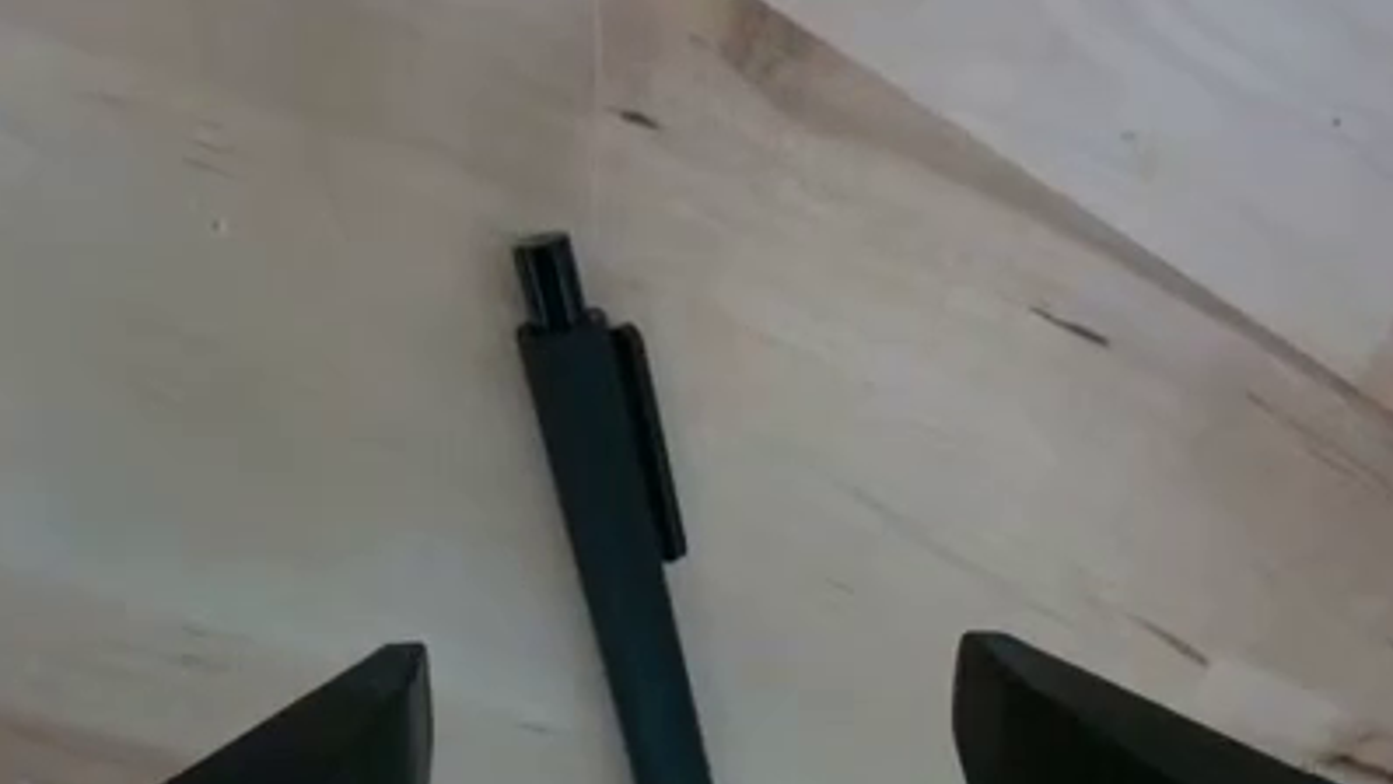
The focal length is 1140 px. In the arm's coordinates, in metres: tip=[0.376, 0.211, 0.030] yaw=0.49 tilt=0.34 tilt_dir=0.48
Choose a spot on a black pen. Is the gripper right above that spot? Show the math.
Black pen: at (586, 362)
Going straight down, the gripper lands at: (596, 577)
Offset right in the picture ≈ -0.001 m
Offset up in the picture ≈ 0.026 m
Picture right, in the arm's axes = (cos(yaw), sin(yaw)) = (cos(0.49), sin(0.49)) = (0.882, 0.471)
Picture up, in the arm's axes = (-sin(yaw), cos(yaw)) = (-0.471, 0.882)
Move = offset right × picture right + offset up × picture up = -0.001 × (0.882, 0.471) + 0.026 × (-0.471, 0.882) = (-0.013, 0.022) m
Goal = tip + move = (0.376, 0.211) + (-0.013, 0.022) = (0.363, 0.233) m
Distance to move = √((-0.013)² + 0.022²) = 0.026 m
Lined up (within 0.02 m)? 0.026 ≥ 0.02, so no
